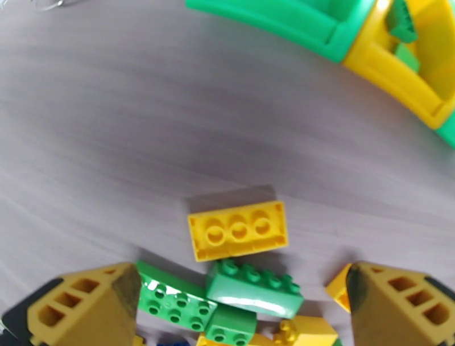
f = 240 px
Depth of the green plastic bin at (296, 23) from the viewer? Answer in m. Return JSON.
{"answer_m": 0.135}
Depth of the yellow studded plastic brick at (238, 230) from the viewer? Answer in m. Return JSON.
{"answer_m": 0.157}
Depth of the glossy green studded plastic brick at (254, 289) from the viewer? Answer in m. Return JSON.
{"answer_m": 0.133}
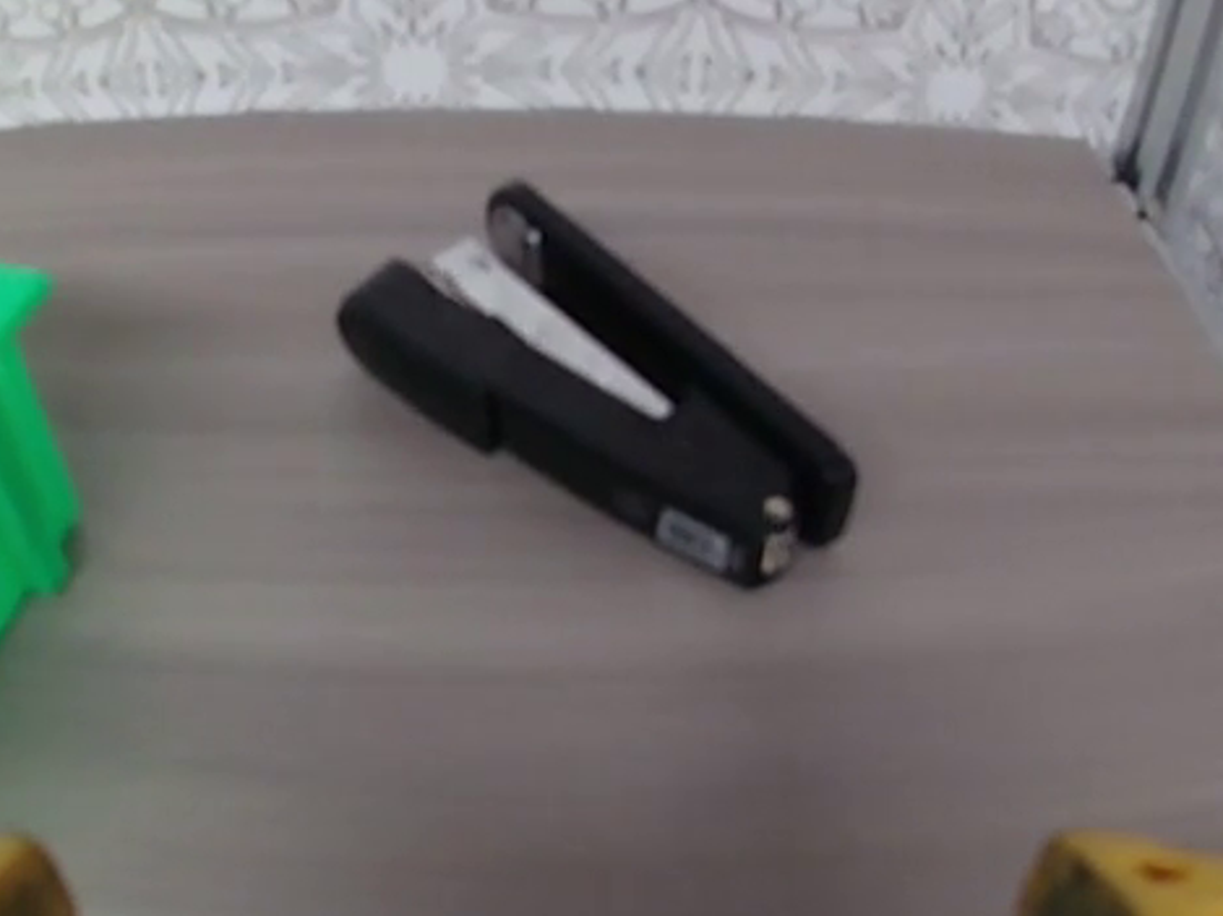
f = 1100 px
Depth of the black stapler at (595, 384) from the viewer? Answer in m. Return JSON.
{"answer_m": 0.283}
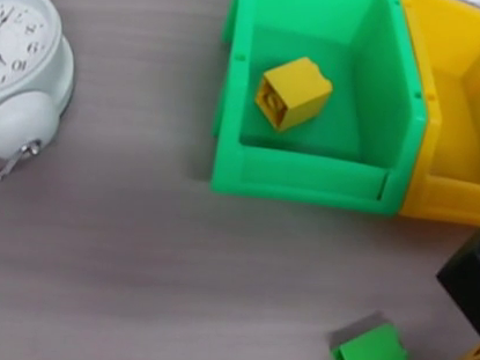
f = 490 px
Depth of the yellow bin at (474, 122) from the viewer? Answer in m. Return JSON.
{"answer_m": 0.385}
